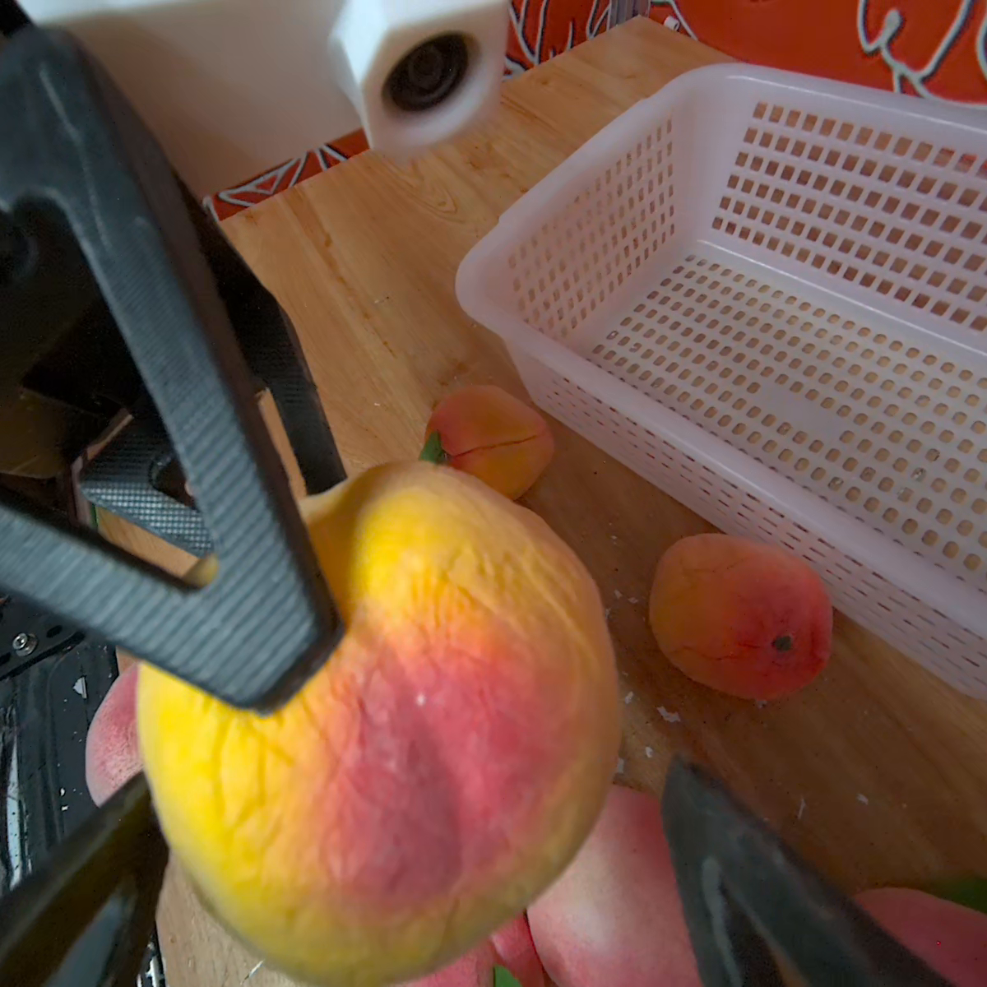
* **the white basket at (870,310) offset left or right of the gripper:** 30 cm to the right.
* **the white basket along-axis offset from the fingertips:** 31 cm.
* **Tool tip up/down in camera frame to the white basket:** Up.
